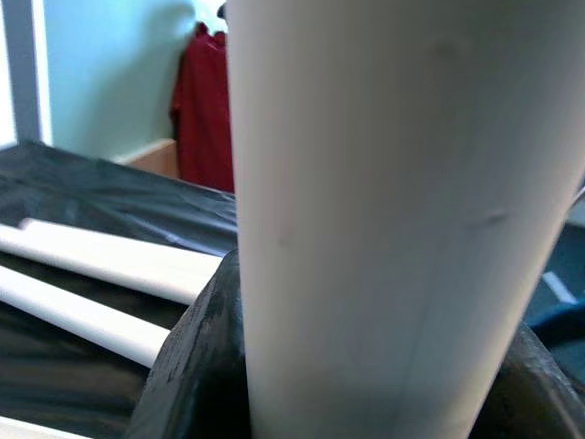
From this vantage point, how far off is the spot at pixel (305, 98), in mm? 44 mm
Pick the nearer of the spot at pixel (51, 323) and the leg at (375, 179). the leg at (375, 179)
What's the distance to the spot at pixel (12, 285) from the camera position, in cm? 39.3 cm
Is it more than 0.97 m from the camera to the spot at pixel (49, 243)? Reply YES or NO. NO
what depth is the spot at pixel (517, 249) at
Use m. 0.050 m
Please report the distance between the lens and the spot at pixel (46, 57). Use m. 0.883 m
